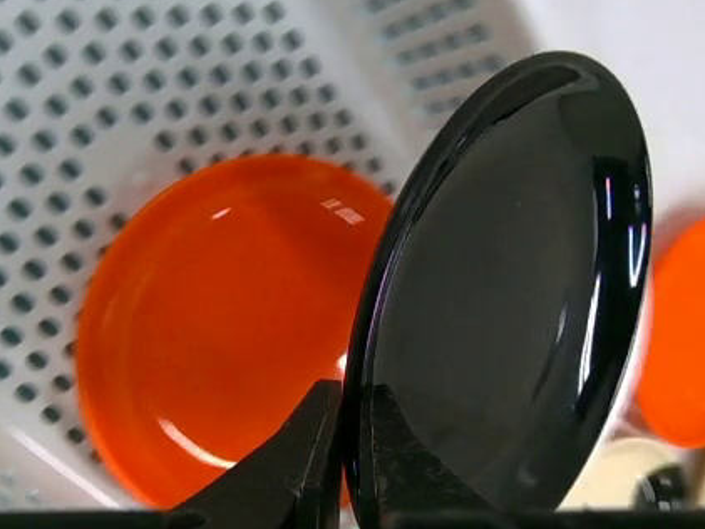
> Point (283, 225): more than 0.6 metres from the lens or not? (Y/N)
N
> Of the two, point (426, 493) and point (560, 333), which is closest to the camera?
Closer: point (426, 493)
> i need the depth for point (643, 62)
A rough figure will do.
Around 0.36 metres.
> Give the depth of point (317, 25) relative to the camera. A rough figure will do.
Roughly 0.26 metres.
> depth of point (2, 17)
A rough figure will do.
Point (2, 17) sits about 0.22 metres away.
> Say how far point (560, 333) is from point (2, 17). A rough figure will do.
It's about 0.20 metres.
> Measure the straight-line distance from point (643, 62) to point (426, 493). A rough figure will do.
roughly 0.34 metres
> Please give distance of point (283, 225) from point (136, 146). A rough figure will do.
Best guess: 0.06 metres.
